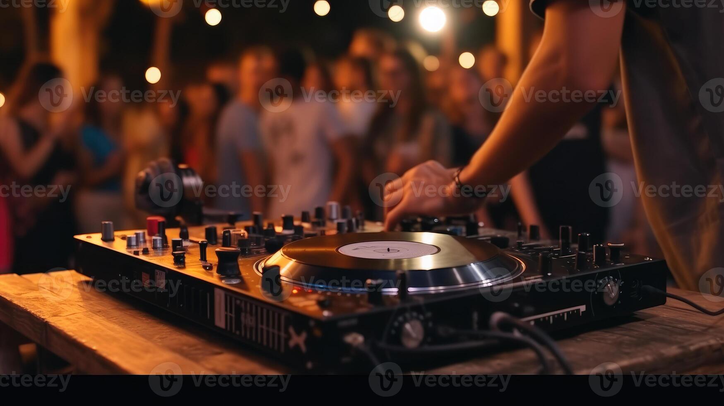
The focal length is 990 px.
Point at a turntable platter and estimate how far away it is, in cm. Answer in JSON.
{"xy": [391, 258], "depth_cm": 118.0}
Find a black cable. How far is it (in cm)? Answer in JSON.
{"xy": [473, 345], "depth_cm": 111.2}
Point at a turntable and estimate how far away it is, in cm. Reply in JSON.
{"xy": [366, 282], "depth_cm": 112.4}
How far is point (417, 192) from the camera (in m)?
1.448
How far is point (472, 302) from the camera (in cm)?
113.0
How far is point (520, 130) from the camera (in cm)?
128.7
